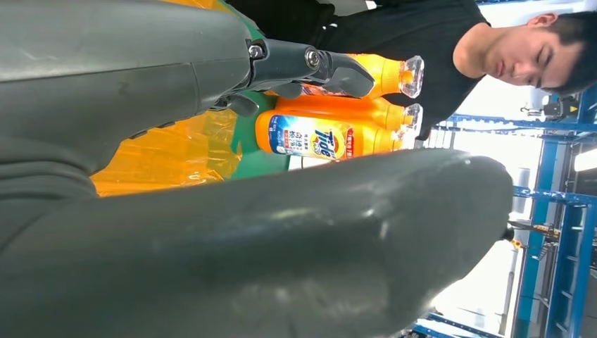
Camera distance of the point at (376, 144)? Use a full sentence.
Along the camera's viewing axis, the point at (376, 144) is 43.8 cm out.
